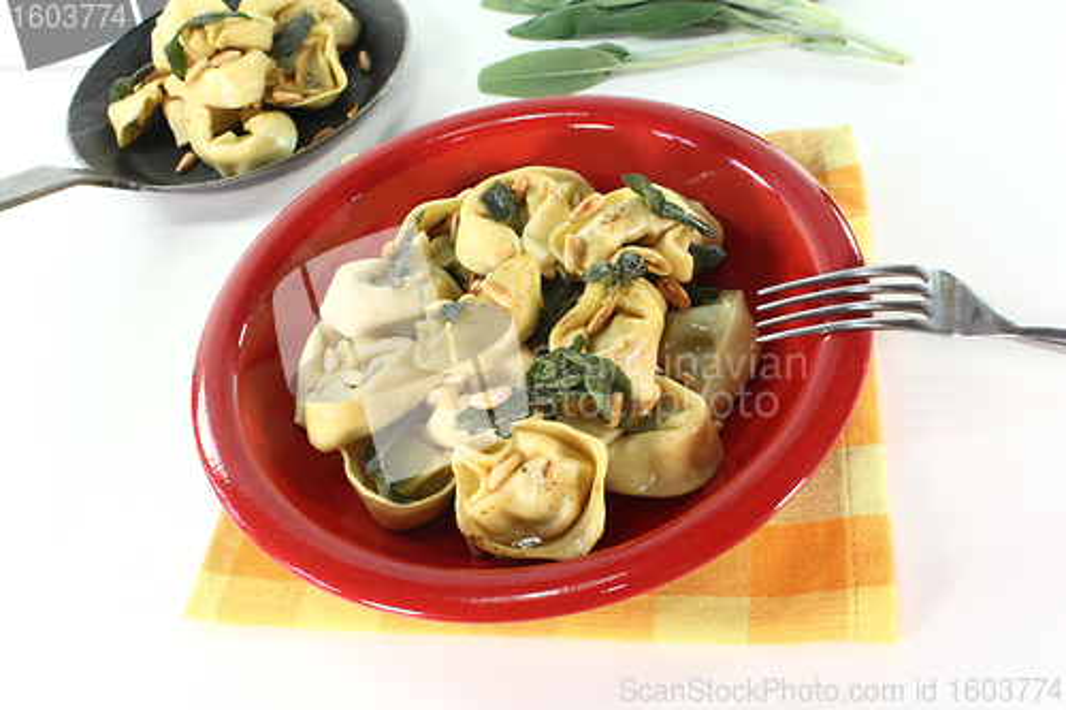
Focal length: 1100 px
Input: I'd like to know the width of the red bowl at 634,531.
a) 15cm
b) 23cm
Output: b) 23cm
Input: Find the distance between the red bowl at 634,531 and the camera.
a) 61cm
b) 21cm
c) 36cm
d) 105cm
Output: c) 36cm
